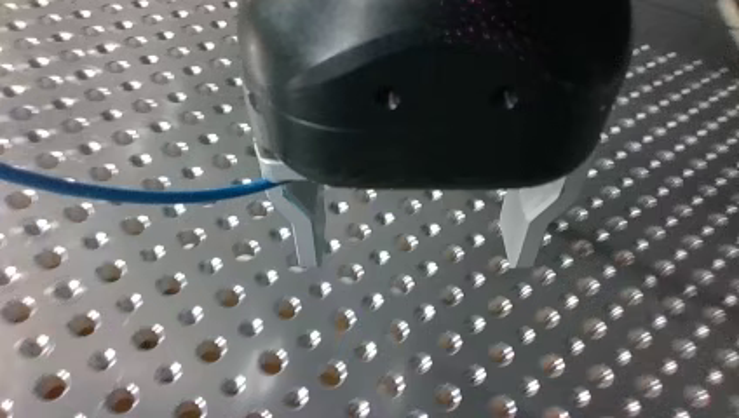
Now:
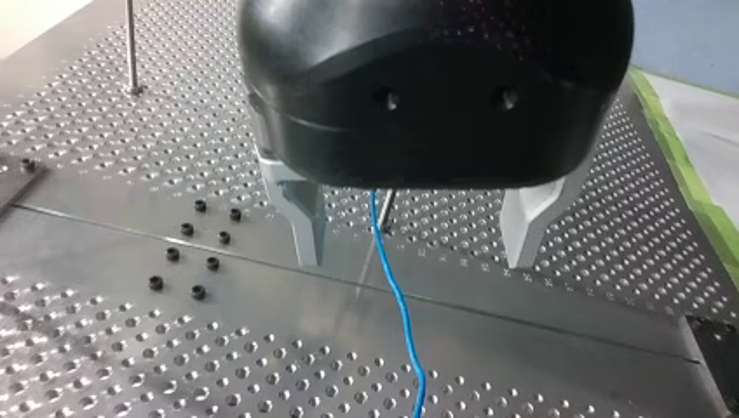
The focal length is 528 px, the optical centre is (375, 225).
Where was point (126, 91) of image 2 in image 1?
out of view
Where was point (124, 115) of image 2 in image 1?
out of view
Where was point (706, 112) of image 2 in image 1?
out of view
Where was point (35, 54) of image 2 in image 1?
out of view
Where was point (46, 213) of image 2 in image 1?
out of view
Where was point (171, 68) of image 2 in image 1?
out of view
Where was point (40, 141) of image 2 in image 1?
out of view
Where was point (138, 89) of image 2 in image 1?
out of view
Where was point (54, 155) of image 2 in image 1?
out of view
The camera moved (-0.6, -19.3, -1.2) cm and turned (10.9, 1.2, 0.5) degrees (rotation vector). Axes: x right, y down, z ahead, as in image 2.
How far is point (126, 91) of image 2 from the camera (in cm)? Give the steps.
In image 1: out of view, so can't triangulate
Estimated depth ≈ 56.4 cm
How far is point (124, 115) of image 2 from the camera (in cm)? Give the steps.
In image 1: out of view, so can't triangulate
Estimated depth ≈ 53.5 cm
